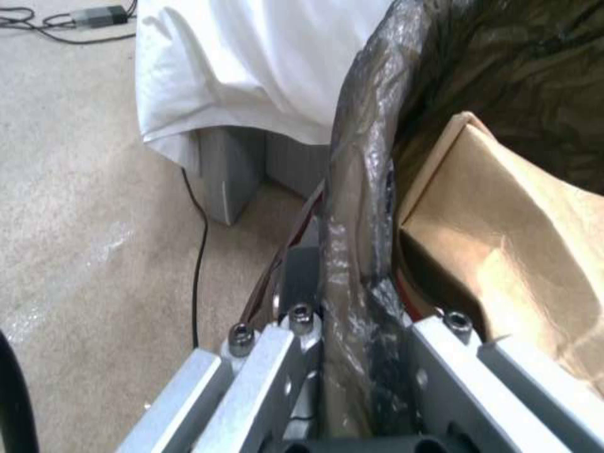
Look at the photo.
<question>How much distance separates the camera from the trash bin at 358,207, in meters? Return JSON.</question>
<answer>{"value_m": 0.104}</answer>
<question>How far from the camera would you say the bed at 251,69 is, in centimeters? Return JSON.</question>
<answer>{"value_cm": 35.8}</answer>
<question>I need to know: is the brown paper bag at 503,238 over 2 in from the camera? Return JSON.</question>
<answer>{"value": true}</answer>
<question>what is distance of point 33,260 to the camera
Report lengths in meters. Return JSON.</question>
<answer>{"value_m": 0.478}</answer>
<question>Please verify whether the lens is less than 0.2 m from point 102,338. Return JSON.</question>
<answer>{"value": false}</answer>
